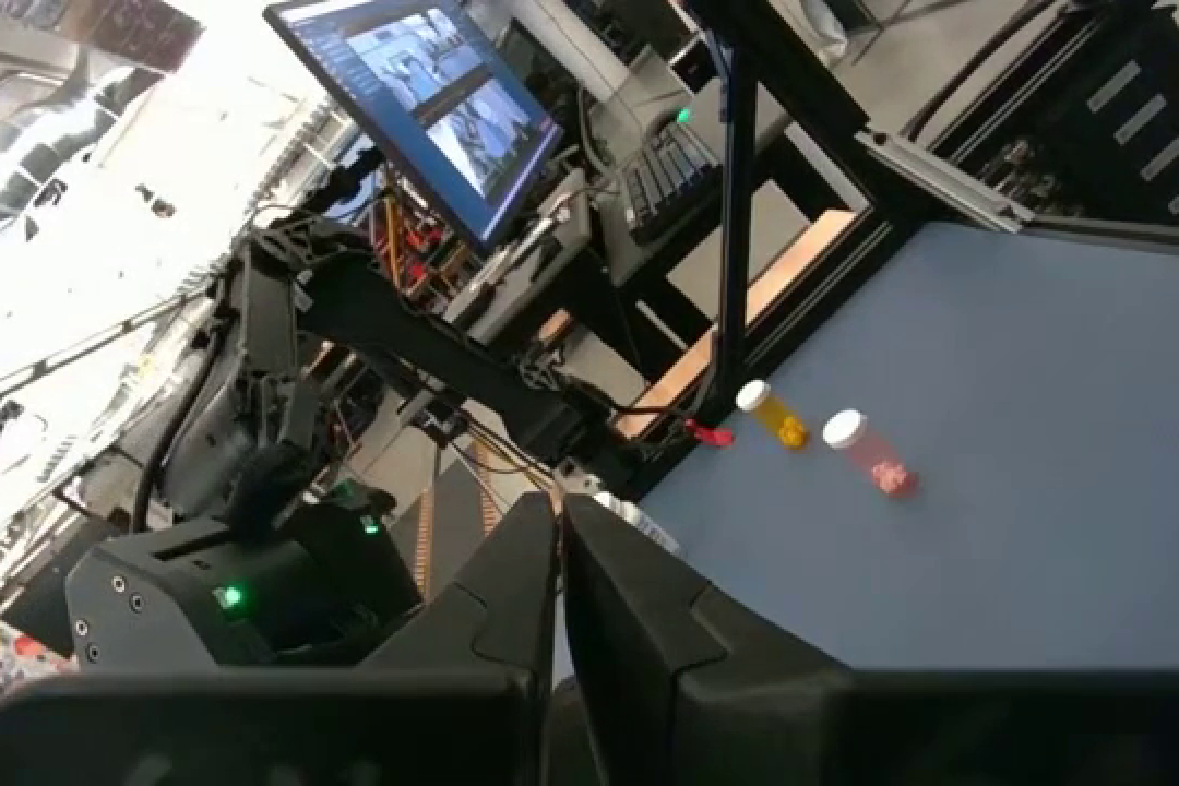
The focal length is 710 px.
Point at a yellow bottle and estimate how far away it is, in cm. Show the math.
Location: (756, 400)
Endpoints: (743, 386), (806, 440)
Apparent span = sqrt((806 - 743)**2 + (440 - 386)**2) = 83 px
Actual span ~ 6.6 cm
Depth = focal length * actual span / apparent span = 710 * 6.6 / 83 = 56.5 cm
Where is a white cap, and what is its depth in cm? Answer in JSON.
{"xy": [843, 433], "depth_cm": 44.0}
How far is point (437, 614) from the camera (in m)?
0.067
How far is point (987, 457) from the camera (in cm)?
41.6
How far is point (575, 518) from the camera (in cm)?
9.5
